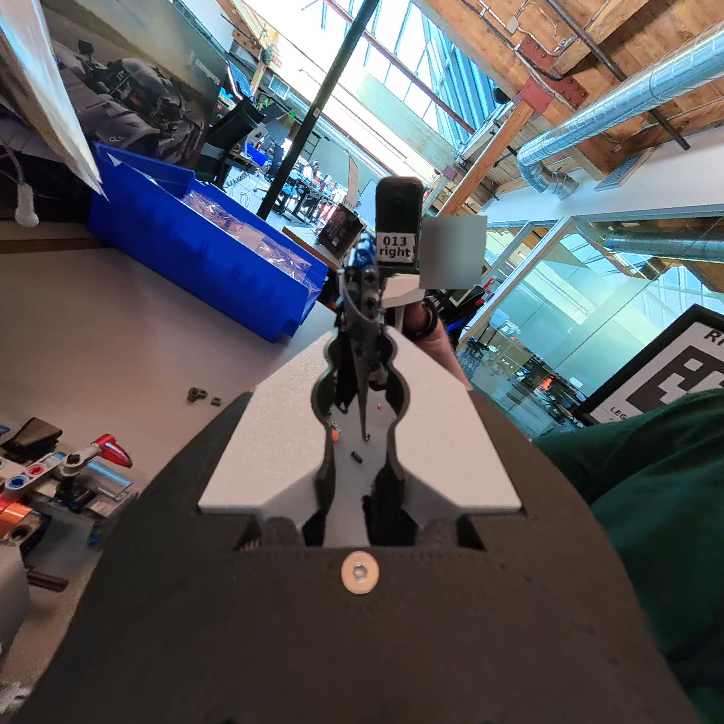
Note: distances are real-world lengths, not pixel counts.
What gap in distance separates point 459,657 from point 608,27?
413.1 centimetres

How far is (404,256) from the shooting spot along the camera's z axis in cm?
31.8

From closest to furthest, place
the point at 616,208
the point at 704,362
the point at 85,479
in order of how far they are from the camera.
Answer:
the point at 85,479 → the point at 704,362 → the point at 616,208

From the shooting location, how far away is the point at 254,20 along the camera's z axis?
4.994 meters

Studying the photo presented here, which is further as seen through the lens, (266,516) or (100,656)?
(266,516)

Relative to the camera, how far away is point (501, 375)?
14.459 feet

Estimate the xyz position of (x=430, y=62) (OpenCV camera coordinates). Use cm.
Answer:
(105.0, -461.5, 468.5)

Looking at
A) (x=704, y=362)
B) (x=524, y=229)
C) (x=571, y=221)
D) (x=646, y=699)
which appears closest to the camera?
(x=646, y=699)

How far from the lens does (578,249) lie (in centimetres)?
392.1

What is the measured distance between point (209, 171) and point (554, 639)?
2800 mm

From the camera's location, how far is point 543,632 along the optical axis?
0.141 feet

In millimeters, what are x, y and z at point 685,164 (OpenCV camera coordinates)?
(2772, -1690, 2601)

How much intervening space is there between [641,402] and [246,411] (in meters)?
0.827

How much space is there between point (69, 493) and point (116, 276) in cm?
29.1

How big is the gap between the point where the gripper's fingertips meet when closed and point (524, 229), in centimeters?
560.4

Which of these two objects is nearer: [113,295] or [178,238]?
[113,295]

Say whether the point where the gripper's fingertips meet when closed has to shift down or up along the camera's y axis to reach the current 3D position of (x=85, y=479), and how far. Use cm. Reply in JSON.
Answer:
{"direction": "down", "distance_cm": 7.6}

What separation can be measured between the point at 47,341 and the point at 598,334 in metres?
4.645

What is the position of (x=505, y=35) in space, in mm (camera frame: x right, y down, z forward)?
(1505, -3419, 3178)

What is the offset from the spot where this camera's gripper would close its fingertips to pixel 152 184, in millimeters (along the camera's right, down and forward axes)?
(-240, -188, 196)

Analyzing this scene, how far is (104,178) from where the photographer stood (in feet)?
1.143

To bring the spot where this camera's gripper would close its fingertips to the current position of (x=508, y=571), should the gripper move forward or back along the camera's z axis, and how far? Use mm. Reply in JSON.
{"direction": "back", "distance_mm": 102}

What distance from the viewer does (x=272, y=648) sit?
0.136 ft

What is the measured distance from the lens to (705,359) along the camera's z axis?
1.896 ft

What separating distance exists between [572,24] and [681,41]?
0.900 metres

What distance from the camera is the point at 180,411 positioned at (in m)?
0.260
